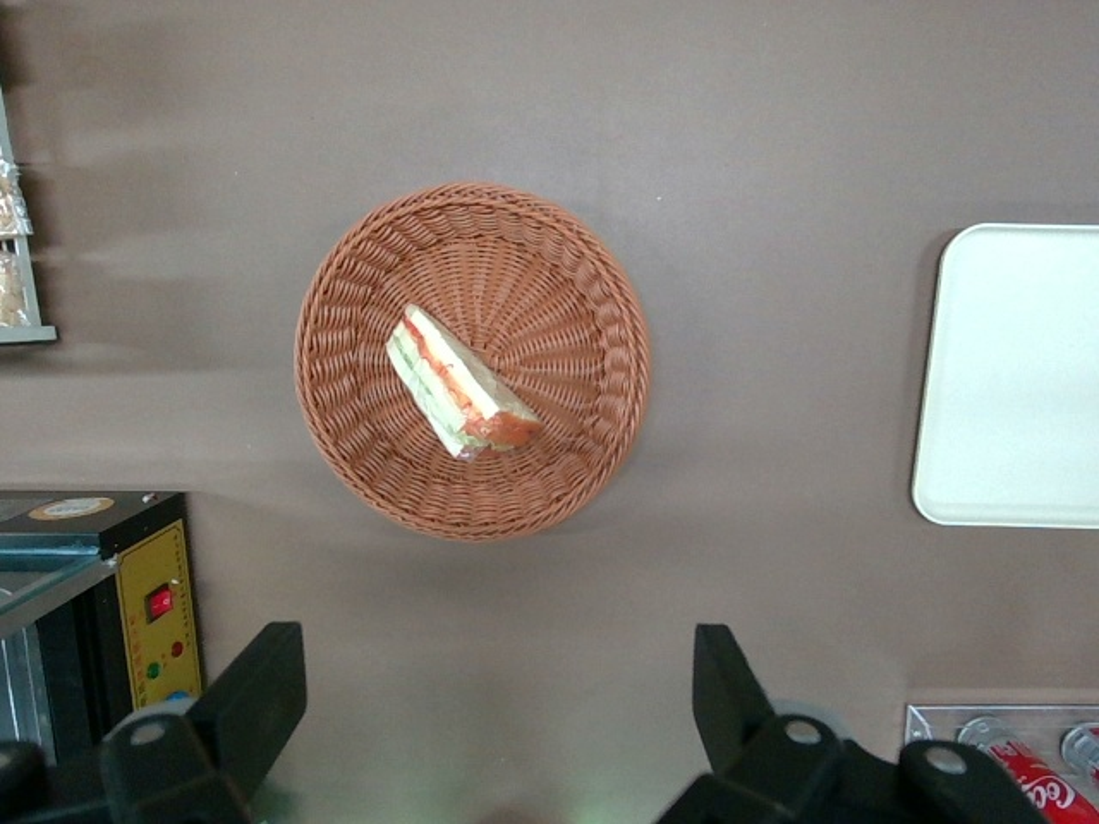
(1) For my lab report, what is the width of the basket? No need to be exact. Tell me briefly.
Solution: The real-world width of the basket is close to 11 inches.
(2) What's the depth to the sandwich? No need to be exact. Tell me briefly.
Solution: The sandwich lies at roughly 20 inches from the camera.
